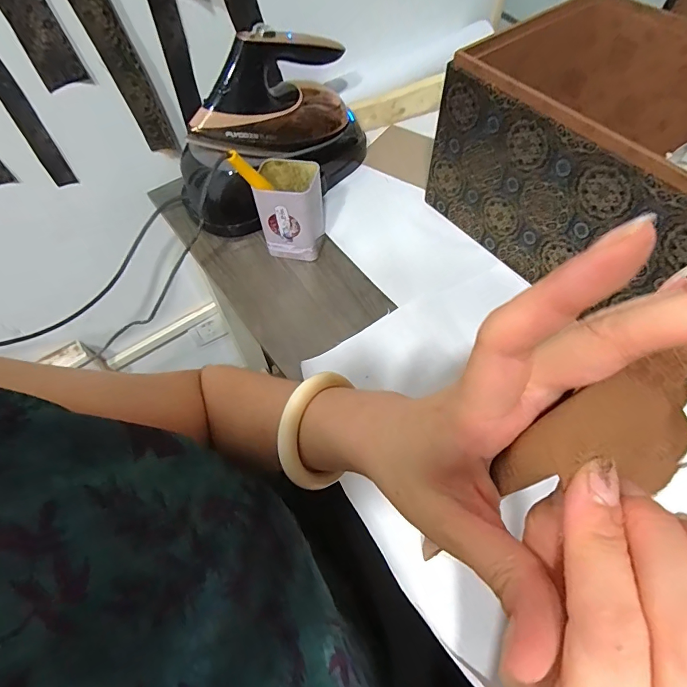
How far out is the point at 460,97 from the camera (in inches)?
18.70

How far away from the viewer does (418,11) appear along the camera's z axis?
29.25 inches

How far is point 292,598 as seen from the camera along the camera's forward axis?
0.816 feet

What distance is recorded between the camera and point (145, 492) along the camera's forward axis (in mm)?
220

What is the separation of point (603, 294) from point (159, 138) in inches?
24.48

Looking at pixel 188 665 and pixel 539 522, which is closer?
pixel 539 522

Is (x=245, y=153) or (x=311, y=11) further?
(x=311, y=11)

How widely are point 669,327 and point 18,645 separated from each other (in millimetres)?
233

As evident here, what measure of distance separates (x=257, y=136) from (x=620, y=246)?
51.7 cm

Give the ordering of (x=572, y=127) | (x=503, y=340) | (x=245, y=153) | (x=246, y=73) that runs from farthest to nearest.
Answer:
(x=245, y=153) → (x=246, y=73) → (x=572, y=127) → (x=503, y=340)

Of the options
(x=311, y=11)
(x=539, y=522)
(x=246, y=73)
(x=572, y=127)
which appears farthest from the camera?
(x=311, y=11)

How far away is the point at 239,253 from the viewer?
579mm

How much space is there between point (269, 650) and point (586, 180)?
467 millimetres

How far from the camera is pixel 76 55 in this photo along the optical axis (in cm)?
44.9

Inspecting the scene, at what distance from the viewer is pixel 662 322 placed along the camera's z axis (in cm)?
12.3

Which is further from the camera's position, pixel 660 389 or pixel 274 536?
pixel 274 536

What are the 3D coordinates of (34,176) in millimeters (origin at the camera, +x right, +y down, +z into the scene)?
(-390, -211, 531)

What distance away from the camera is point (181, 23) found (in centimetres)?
50.4

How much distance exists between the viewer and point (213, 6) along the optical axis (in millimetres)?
512

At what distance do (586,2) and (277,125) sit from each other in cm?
40.6

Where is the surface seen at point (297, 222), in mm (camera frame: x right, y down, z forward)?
(-57, -149, 517)

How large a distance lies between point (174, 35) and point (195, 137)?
0.135 m

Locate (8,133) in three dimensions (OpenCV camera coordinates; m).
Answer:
(-0.386, -0.242, 0.484)
